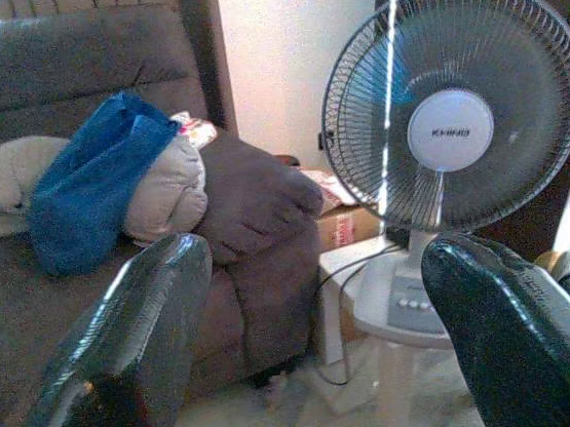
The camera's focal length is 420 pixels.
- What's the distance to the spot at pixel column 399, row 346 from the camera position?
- 76.3 cm.
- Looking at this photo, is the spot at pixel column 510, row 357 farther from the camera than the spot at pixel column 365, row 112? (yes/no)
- No.
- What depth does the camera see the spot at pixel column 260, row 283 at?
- 91.3 cm.
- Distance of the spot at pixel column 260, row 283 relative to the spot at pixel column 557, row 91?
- 63.8 cm.
